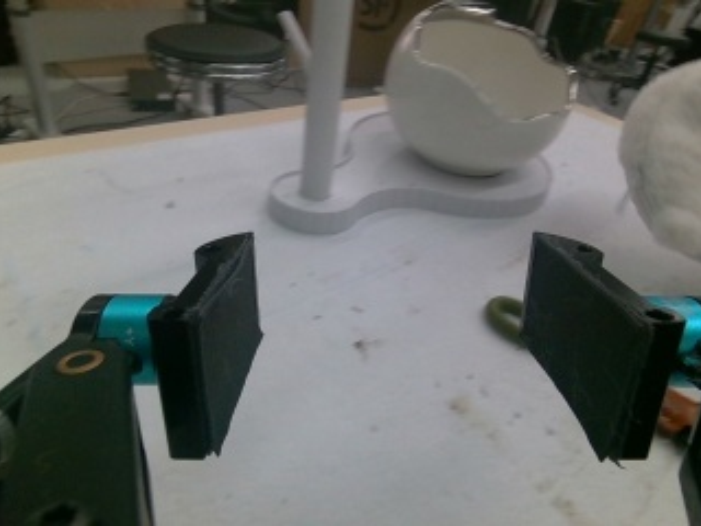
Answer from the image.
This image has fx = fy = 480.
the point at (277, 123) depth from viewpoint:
42.2 cm
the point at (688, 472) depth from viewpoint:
7.2 cm
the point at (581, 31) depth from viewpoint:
340.7 cm
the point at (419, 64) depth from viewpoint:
30.5 cm
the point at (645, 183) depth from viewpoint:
26.6 cm
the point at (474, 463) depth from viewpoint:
18.2 cm
